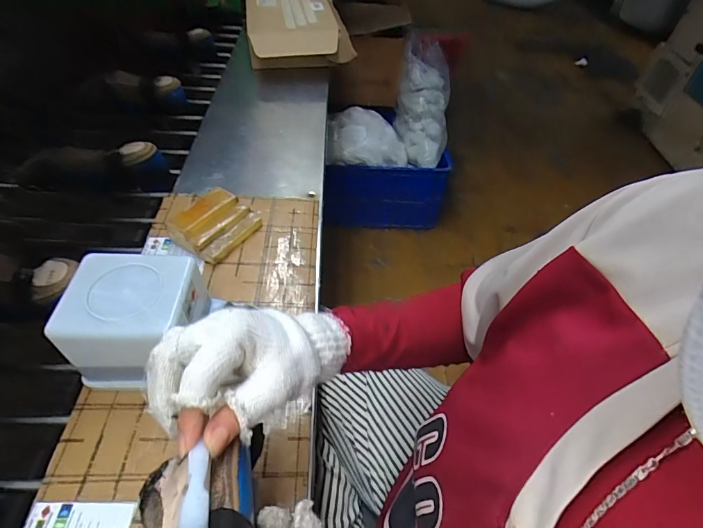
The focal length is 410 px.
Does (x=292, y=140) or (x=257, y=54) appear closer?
(x=292, y=140)

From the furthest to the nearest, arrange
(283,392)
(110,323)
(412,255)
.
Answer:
(412,255) → (110,323) → (283,392)

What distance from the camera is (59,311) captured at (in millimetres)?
352

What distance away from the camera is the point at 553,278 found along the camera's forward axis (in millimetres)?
231

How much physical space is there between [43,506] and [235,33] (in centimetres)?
121.7

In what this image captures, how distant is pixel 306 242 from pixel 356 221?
116.4 centimetres

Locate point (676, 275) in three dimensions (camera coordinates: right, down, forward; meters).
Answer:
(0.146, 0.005, 0.182)

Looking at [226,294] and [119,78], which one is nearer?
[226,294]

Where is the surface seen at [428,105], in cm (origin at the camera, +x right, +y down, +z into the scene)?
(31.0, -63.9, 164.2)

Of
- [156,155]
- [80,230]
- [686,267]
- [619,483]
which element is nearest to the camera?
[619,483]

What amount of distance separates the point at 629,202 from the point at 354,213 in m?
1.500

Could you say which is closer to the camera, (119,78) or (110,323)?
(110,323)

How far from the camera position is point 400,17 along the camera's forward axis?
1.794 m

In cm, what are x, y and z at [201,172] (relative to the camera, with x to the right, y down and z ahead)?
(-24.8, -15.1, 67.2)

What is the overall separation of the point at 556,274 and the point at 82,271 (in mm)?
407

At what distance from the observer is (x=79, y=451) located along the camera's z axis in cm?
37.9

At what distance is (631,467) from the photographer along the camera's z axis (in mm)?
144

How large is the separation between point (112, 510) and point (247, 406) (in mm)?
213

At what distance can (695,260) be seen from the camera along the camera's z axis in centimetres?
18.0

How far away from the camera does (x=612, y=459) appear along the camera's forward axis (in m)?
0.148

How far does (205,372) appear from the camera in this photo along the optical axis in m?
0.237

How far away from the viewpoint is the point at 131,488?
360 millimetres

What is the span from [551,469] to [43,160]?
2.495 feet
